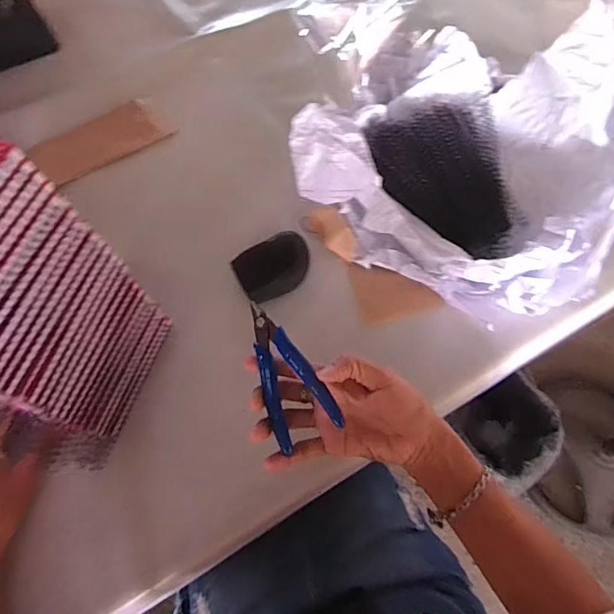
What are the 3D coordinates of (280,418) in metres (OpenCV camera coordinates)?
(-0.022, 0.091, 0.391)

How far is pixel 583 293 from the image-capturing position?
51.3 centimetres

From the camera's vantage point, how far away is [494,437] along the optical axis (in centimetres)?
103.7

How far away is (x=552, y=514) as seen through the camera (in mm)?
1081

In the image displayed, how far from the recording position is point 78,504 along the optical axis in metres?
0.42

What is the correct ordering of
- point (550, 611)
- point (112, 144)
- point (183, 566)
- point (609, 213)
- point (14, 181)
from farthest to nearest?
point (112, 144)
point (609, 213)
point (183, 566)
point (550, 611)
point (14, 181)

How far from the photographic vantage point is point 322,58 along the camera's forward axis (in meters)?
0.66

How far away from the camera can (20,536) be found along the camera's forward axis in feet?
1.32

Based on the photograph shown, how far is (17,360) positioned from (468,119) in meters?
0.50

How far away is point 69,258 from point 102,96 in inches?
16.93

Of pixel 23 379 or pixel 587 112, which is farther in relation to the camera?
pixel 587 112

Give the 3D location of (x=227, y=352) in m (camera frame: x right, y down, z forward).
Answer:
(-0.084, 0.048, 0.505)

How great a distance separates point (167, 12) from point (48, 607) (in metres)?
0.79

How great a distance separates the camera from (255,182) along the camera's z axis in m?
0.59

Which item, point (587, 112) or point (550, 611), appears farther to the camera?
point (587, 112)

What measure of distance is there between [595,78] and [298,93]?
34.8 cm

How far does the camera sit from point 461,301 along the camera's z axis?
1.653 feet

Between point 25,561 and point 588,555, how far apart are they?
1145 millimetres

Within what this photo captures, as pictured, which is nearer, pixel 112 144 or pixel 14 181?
pixel 14 181

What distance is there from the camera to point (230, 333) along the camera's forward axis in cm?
51.0

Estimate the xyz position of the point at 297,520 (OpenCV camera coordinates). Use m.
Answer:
(-0.012, 0.258, 0.578)

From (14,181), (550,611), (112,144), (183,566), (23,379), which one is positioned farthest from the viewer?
(112,144)

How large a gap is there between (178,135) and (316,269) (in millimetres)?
281
